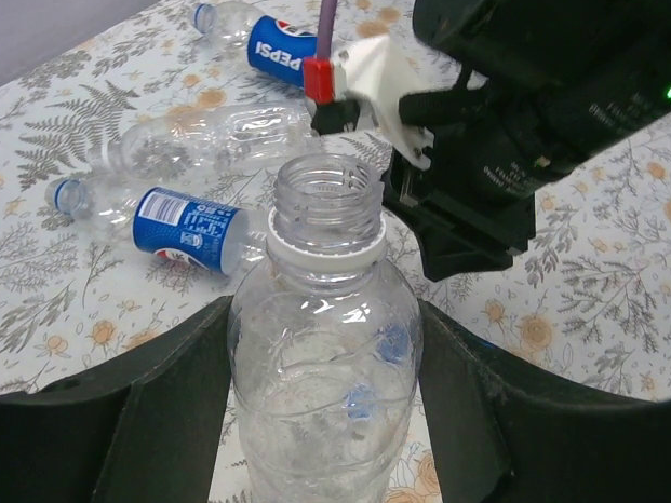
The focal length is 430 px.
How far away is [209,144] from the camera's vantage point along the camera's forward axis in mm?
440

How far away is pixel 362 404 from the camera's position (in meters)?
0.123

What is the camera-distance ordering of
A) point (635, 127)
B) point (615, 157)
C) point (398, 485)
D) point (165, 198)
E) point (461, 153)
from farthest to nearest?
point (615, 157) > point (165, 198) > point (398, 485) > point (461, 153) > point (635, 127)

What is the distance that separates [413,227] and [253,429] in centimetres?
17.0

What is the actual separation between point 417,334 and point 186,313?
10.94 inches

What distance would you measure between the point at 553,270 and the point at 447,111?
24.6 centimetres

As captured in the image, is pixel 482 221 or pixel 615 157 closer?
pixel 482 221

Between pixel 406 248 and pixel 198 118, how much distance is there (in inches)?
10.34

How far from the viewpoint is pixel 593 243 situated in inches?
16.23

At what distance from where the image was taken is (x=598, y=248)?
0.409m

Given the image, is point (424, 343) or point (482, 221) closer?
point (424, 343)

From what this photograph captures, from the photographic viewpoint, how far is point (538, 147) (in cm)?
20.2

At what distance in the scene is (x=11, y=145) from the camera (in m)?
0.428

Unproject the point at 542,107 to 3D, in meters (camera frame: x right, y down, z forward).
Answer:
(0.093, -0.065, 0.191)

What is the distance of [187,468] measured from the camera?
0.304 ft

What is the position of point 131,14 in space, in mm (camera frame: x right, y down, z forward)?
(-261, -303, 537)

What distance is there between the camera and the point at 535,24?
0.146 meters

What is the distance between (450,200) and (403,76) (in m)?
0.071

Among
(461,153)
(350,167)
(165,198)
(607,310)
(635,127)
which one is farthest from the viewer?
(607,310)

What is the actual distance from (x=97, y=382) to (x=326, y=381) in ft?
0.198

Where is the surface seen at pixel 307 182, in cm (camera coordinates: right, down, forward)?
(-0.7, -1.8, 11.1)

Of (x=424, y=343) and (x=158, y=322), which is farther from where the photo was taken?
(x=158, y=322)

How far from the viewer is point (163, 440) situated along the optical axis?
80 mm
